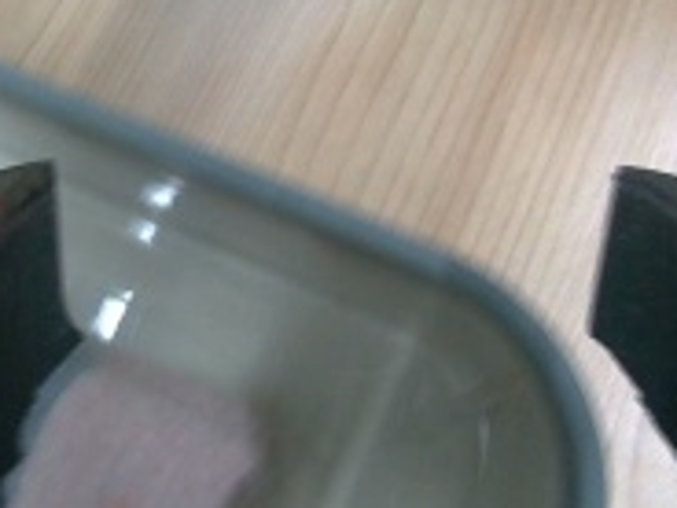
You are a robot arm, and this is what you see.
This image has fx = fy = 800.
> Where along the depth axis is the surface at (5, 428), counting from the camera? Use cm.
Approximately 8.4 cm.
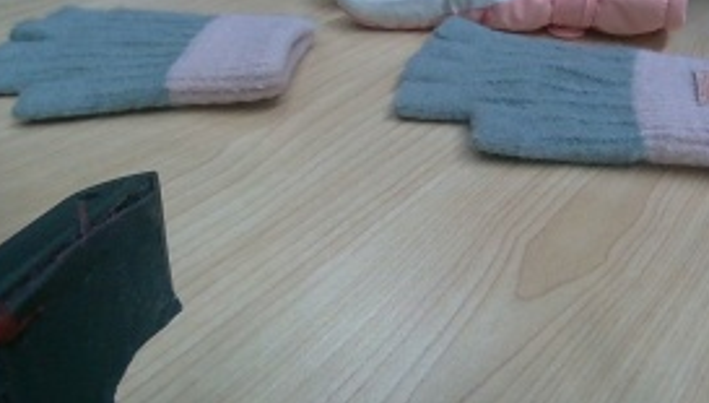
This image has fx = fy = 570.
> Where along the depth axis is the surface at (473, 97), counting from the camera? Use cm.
Approximately 23.7 cm.
